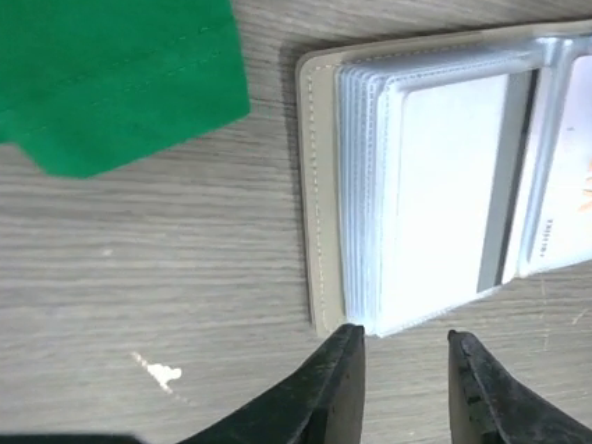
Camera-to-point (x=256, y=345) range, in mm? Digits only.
220
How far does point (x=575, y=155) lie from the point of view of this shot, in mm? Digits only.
203
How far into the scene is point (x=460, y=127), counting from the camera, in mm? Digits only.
175
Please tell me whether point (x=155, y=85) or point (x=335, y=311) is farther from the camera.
point (x=335, y=311)
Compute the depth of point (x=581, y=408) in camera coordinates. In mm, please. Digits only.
326
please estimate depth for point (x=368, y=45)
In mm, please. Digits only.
168
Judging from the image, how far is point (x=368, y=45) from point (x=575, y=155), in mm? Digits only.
90
